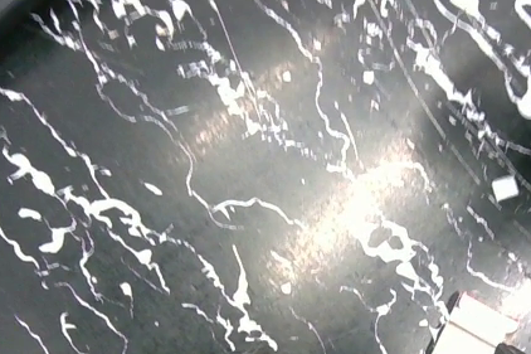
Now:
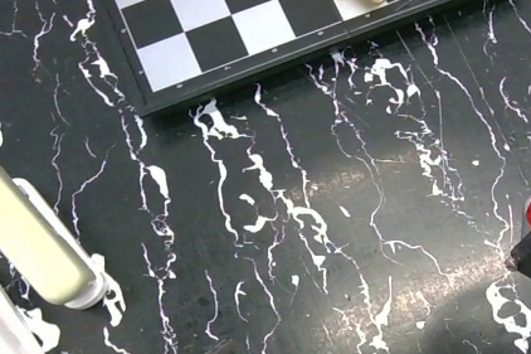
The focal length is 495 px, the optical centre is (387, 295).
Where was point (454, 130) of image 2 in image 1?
[248, 44]
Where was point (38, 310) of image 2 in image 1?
out of view
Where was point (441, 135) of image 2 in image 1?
[234, 55]
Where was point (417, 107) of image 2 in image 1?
[193, 31]
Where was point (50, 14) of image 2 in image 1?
out of view
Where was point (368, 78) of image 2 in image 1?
[119, 12]
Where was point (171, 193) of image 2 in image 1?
out of view
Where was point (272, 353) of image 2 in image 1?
out of view
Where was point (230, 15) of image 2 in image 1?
out of view
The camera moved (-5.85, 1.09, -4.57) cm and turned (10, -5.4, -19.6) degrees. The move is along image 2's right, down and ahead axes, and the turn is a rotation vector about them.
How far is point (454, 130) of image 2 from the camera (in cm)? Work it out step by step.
Same point in image 1: (248, 44)
Lens distortion: small
With the camera's turn undone = (248, 44) rotated by (-10, 5.4, 19.6) degrees = (374, 125)
Shift in x = 374 − 454 = -80 px
Pixels from centre = 374 − 387 = -13 px
Depth = (focal length × move right − pixels from centre × move ahead) ÷ shift = (495 × (-5.85) − (-13) × (-4.57)) ÷ (-80) = (-2895.75 − 59.41) ÷ (-80) = -2955.16 ÷ (-80) = 36.9 cm
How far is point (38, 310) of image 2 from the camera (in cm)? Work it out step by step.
Same point in image 1: out of view, so can't triangulate
Estimated depth ≈ 32.7 cm
